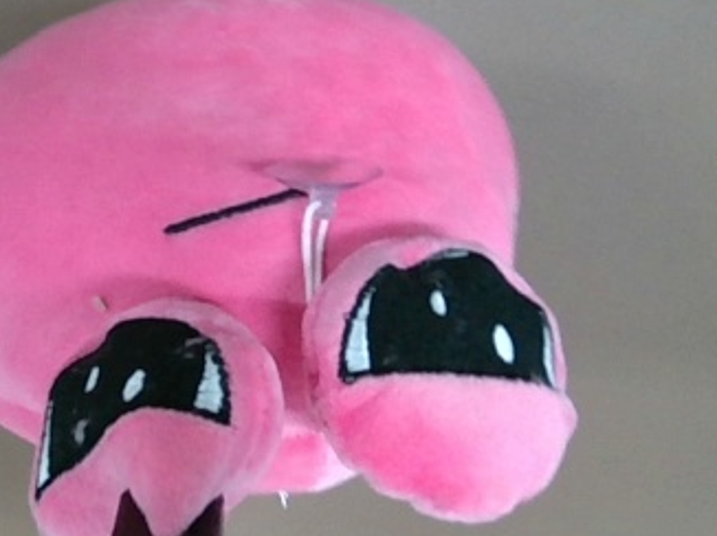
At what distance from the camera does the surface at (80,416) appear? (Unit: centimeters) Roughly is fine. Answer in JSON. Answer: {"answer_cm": 16}
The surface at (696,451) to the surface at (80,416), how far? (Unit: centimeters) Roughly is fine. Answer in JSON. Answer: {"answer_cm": 50}
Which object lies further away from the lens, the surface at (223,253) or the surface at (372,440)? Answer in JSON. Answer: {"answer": "surface at (223,253)"}
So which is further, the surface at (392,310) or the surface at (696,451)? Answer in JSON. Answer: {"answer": "surface at (696,451)"}
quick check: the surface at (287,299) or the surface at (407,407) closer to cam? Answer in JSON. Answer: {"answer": "surface at (407,407)"}
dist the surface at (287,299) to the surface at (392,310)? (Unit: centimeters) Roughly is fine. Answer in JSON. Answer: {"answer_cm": 3}
